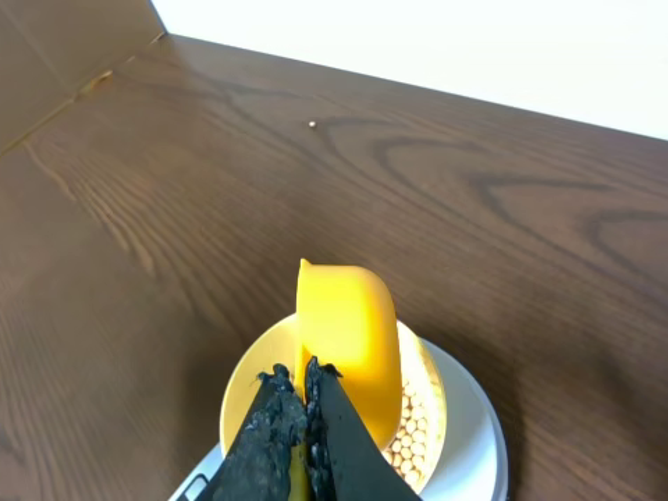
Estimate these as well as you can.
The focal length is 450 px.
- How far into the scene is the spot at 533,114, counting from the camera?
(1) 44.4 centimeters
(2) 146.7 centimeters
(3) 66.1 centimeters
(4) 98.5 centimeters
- (1)
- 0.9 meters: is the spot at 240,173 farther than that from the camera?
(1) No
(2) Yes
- (1)
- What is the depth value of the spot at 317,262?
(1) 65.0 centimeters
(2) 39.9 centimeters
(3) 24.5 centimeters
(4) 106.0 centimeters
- (2)
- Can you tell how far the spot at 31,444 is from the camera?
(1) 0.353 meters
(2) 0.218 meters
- (1)
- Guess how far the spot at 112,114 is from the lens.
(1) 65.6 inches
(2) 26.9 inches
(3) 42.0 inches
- (2)
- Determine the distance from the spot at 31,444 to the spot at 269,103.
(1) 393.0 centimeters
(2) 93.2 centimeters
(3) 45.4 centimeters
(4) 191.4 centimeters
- (3)
